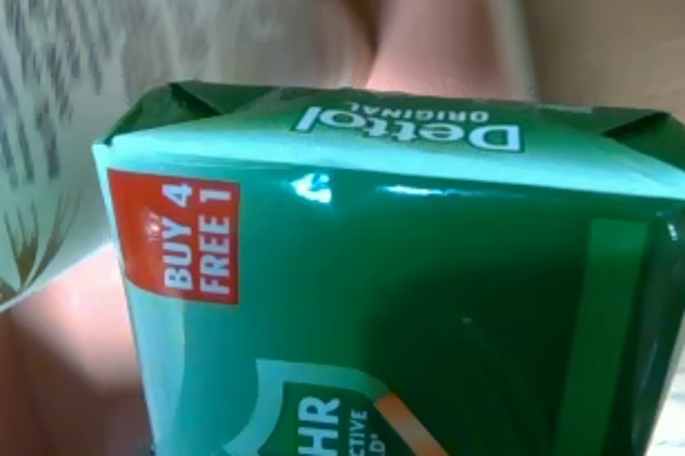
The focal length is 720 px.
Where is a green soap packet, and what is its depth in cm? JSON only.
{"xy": [414, 263], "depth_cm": 5.9}
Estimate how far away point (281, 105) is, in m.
0.07
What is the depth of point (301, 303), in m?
0.06
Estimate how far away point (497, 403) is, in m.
0.06
